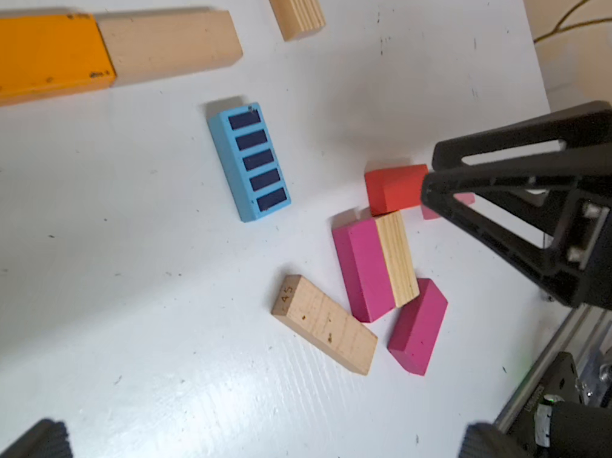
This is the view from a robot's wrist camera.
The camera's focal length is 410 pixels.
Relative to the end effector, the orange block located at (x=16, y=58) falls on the left.
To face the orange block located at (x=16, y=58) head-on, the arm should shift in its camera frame up.
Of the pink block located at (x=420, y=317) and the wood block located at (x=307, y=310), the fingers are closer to the wood block.
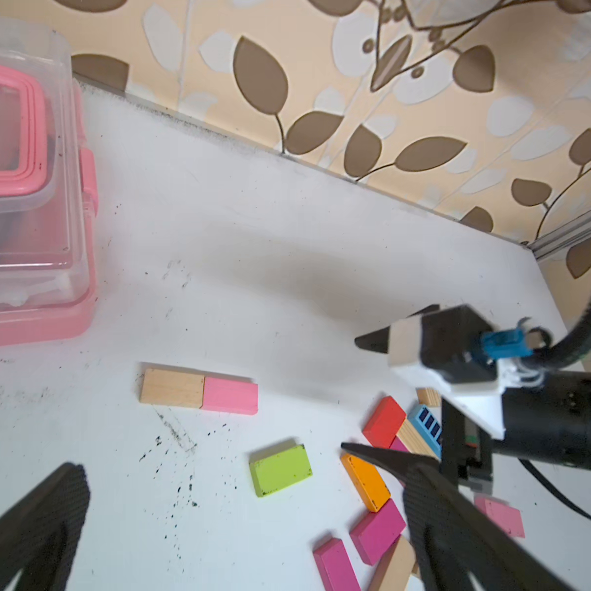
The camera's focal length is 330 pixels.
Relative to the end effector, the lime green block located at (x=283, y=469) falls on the right.
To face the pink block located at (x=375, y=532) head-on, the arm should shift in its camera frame down.
